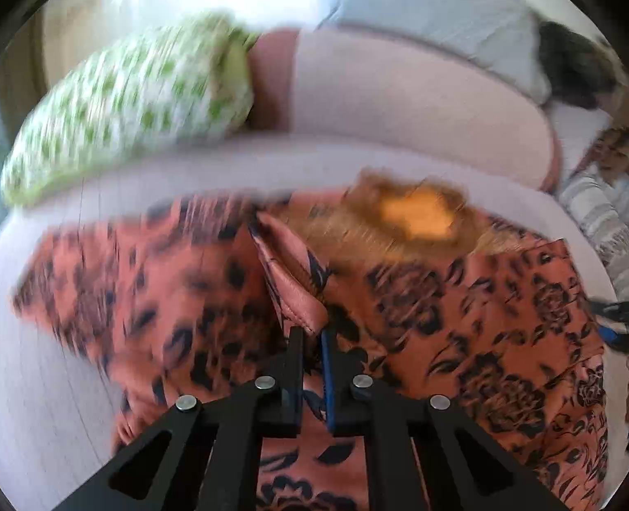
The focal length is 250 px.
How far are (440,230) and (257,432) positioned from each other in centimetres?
24.9

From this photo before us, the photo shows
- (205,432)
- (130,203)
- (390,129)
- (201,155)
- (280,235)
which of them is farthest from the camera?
(390,129)

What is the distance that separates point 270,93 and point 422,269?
368 mm

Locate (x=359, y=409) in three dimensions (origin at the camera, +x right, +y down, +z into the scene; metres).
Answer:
(0.014, 0.047, 0.066)

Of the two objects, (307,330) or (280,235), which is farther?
(280,235)

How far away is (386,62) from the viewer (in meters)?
0.337

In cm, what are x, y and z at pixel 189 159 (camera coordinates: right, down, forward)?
(-17.6, -13.8, 30.8)

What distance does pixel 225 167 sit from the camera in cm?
29.6

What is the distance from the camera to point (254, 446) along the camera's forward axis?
0.164ft

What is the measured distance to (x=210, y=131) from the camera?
284mm

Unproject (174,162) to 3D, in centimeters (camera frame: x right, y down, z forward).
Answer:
(-19.7, -13.5, 30.1)

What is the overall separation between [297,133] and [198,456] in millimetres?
433

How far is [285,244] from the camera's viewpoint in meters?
0.155

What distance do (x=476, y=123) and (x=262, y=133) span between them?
40.6cm

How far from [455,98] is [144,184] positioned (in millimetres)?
534

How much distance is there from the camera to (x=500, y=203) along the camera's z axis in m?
0.318

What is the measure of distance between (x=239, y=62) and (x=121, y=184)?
274 mm

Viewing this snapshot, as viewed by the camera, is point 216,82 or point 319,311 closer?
point 319,311

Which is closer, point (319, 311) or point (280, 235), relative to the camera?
point (319, 311)

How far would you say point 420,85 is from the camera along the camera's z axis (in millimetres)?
347

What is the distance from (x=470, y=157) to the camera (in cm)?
39.1

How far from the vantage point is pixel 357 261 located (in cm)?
19.9

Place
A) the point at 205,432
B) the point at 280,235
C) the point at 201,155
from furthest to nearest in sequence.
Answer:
the point at 201,155, the point at 280,235, the point at 205,432
